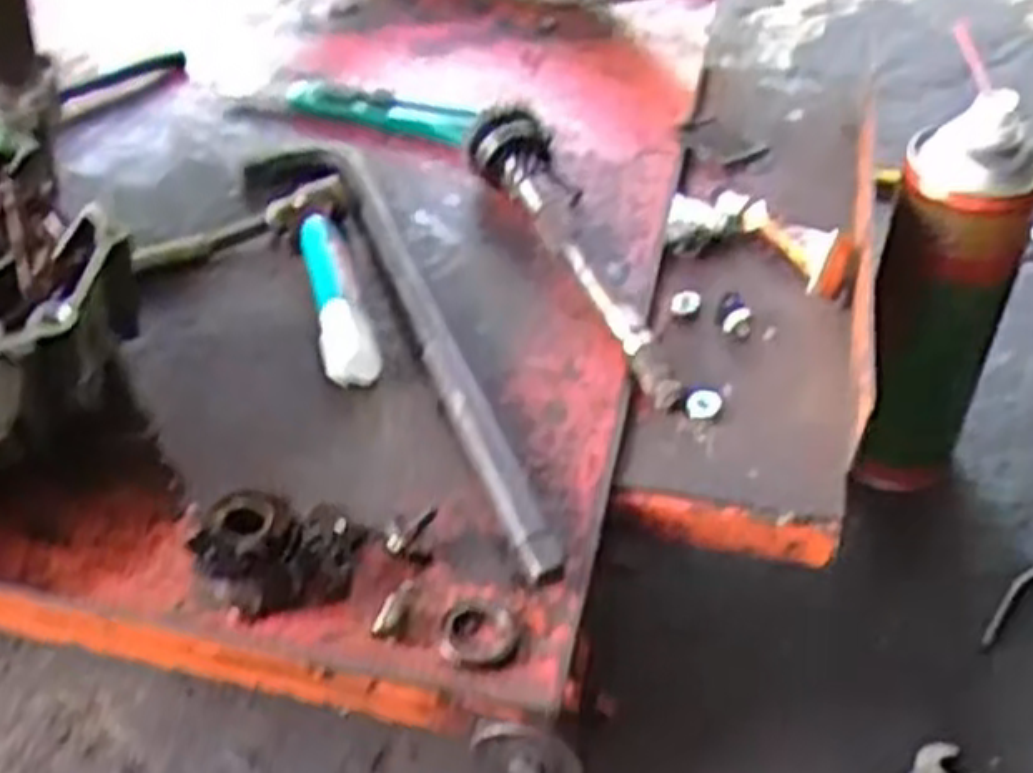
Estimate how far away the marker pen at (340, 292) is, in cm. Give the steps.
Opposite edges: (310, 214), (360, 388)
Real size across the line of sight ≈ 8.2 cm
Apparent size = √((360 - 310)² + (388 - 214)²) = 181 px
Focal length ≈ 1200 px
Depth = focal length × real size / apparent size = 1200 × 8.2 / 181 = 54.4 cm
